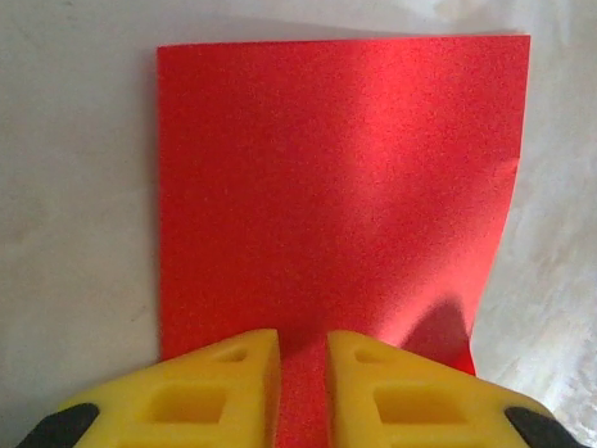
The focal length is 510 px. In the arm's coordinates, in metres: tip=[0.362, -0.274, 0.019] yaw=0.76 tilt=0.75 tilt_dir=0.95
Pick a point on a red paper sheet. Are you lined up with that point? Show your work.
Red paper sheet: at (337, 175)
Where the gripper would land if lowered vertically: (291, 347)
Error right in the image ≈ 0.011 m
Error up in the image ≈ 0.032 m
Image right, in the arm's axes = (cos(yaw), sin(yaw)) = (cos(0.76), sin(0.76)) = (0.725, 0.689)
Image up, in the arm's axes = (-sin(yaw), cos(yaw)) = (-0.689, 0.725)
Move = error right × image right + error up × image up = 0.011 × (0.725, 0.689) + 0.032 × (-0.689, 0.725) = (-0.014, 0.031) m
New position = tip + move = (0.362, -0.274) + (-0.014, 0.031) = (0.348, -0.243) m
Length of the move = √((-0.014)² + 0.031²) = 0.034 m
Lined up (within 0.02 m)? 0.034 ≥ 0.02, so no
